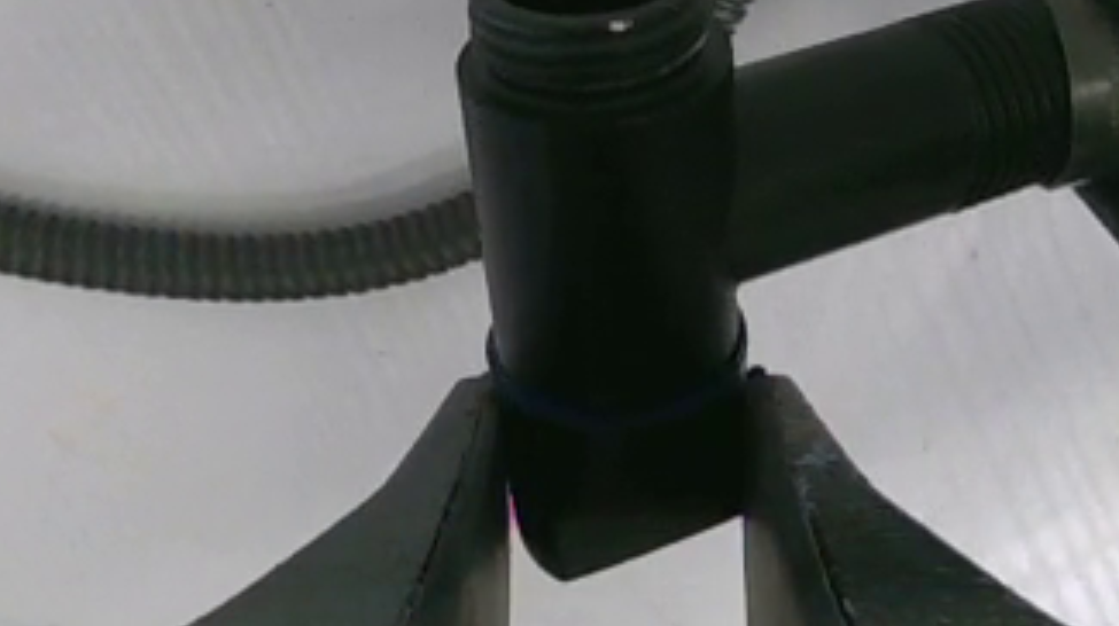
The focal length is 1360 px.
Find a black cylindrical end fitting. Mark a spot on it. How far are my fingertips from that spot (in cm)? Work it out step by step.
Where the fingertips would meet: pixel (640, 404), depth: about 14.9 cm
Black cylindrical end fitting: pixel (597, 56), depth: about 11.2 cm
Forward = object depth - fingertip depth = 11.2 - 14.9 = -3.7 cm
Right of the fingertips: about -0.3 cm
Down from the fingertips: about -3.3 cm
Distance = sqrt(forward^2 + right^2 + down^2) = sqrt((-3.7)^2 + (-0.3)^2 + (-3.3)^2) = 5.0 cm
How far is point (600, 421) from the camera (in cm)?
12.8
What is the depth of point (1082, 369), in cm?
27.7
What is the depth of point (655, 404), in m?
0.128
